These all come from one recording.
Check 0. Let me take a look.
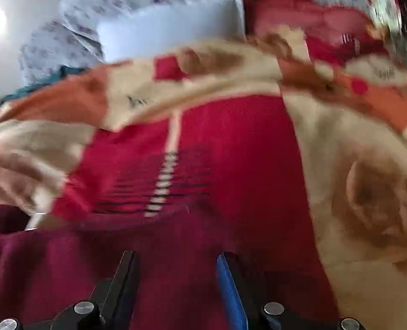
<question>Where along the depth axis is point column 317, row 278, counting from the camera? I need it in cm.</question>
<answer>I'd say 14.9 centimeters.</answer>
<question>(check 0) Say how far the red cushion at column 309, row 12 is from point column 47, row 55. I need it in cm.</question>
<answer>It's about 80.8 centimeters.</answer>
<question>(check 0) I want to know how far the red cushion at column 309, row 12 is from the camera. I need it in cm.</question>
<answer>I'd estimate 57.1 centimeters.</answer>
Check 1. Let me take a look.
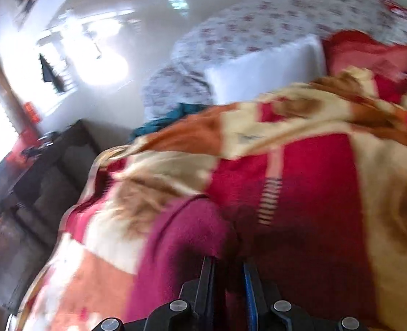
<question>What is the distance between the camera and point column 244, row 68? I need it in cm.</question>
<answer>Around 68.2 centimeters.</answer>
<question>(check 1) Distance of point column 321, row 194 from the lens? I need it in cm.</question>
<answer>Its depth is about 24.4 centimeters.</answer>
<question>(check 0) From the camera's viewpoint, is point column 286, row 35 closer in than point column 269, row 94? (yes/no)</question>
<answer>no</answer>
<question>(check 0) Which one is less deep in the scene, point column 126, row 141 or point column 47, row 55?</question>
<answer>point column 126, row 141</answer>
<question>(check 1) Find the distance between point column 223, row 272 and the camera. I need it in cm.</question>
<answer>Around 10.3 centimeters.</answer>
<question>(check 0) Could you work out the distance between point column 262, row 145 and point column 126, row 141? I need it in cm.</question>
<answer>It comes to 16.4 centimeters.</answer>
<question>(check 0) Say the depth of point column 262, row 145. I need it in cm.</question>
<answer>The camera is 23.9 centimeters from point column 262, row 145.</answer>
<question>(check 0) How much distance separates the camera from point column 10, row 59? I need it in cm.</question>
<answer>The depth is 100.8 centimeters.</answer>
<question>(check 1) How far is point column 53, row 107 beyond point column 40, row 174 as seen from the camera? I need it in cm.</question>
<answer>38.7 centimeters, approximately.</answer>
